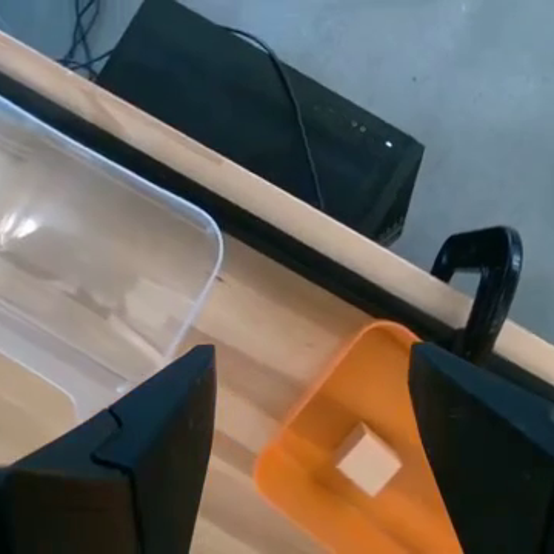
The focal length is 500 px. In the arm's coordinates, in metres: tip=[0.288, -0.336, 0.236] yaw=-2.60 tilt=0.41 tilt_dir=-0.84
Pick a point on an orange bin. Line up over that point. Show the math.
Orange bin: at (396, 520)
Going straight down, the gripper lands at: (313, 319)
Gap right in the picture ≈ 0.058 m
Gap up in the picture ≈ -0.142 m
Picture right, in the arm's axes = (cos(yaw), sin(yaw)) = (cos(-2.60), sin(-2.60)) = (-0.857, -0.516)
Picture up, in the arm's axes = (-sin(yaw), cos(yaw)) = (0.516, -0.857)
Move = gap right * picture right + gap up * picture up = 0.058 * (-0.857, -0.516) + (-0.142) * (0.516, -0.857) = (-0.123, 0.092) m
New position = tip + move = (0.288, -0.336) + (-0.123, 0.092) = (0.165, -0.244) m
Distance to move = sqrt((-0.123)^2 + 0.092^2) = 0.154 m
Lined up before the move (within 0.02 m)? 0.154 >= 0.02, so no
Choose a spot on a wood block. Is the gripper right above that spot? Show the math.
Wood block: at (370, 463)
Going straight down, the gripper lands at: (313, 319)
Gap right in the picture ≈ 0.037 m
Gap up in the picture ≈ -0.097 m
Picture right, in the arm's axes = (cos(yaw), sin(yaw)) = (cos(-2.60), sin(-2.60)) = (-0.857, -0.516)
Picture up, in the arm's axes = (-sin(yaw), cos(yaw)) = (0.516, -0.857)
Move = gap right * picture right + gap up * picture up = 0.037 * (-0.857, -0.516) + (-0.097) * (0.516, -0.857) = (-0.082, 0.064) m
New position = tip + move = (0.288, -0.336) + (-0.082, 0.064) = (0.206, -0.272) m
Distance to move = sqrt((-0.082)^2 + 0.064^2) = 0.104 m
Lined up (within 0.02 m)? 0.104 >= 0.02, so no
